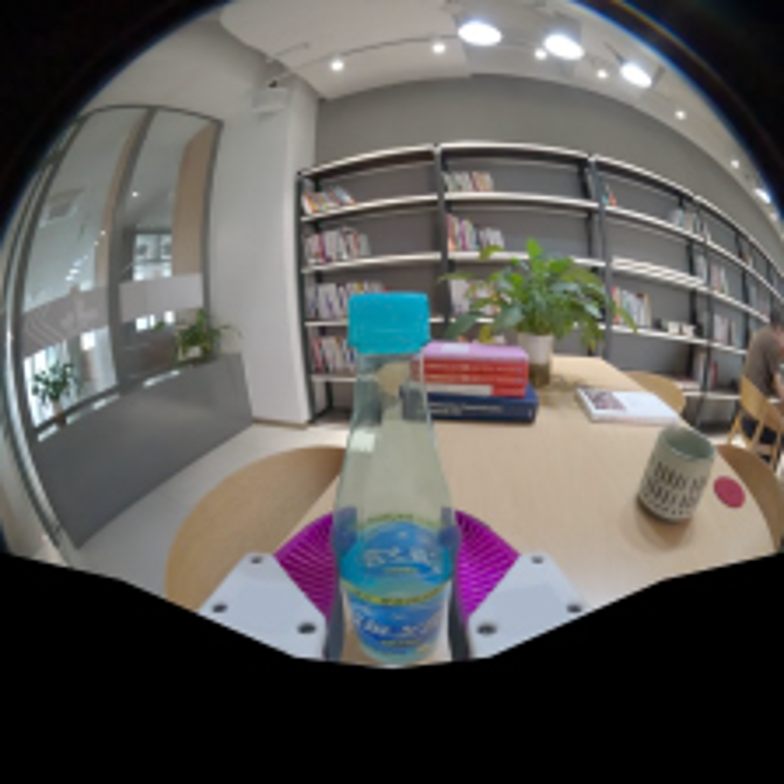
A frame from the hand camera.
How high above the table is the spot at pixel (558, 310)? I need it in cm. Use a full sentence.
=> Relative to the table, the height of the spot at pixel (558, 310) is 19.7 cm.
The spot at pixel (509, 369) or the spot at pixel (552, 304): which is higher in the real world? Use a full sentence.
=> Of the spot at pixel (509, 369) and the spot at pixel (552, 304), the spot at pixel (552, 304) is higher.
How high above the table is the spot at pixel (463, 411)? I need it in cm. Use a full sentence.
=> The spot at pixel (463, 411) is 2.1 cm above the table.
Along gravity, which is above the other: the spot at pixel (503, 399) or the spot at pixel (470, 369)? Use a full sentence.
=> The one that's higher is the spot at pixel (470, 369).
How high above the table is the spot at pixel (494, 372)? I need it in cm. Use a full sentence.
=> The spot at pixel (494, 372) is 9.1 cm above the table.
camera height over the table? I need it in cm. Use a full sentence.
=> The lens's height over the table is 22.3 cm.
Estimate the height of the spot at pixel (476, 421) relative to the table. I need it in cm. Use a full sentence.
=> The spot at pixel (476, 421) is 0.0 cm above the table.
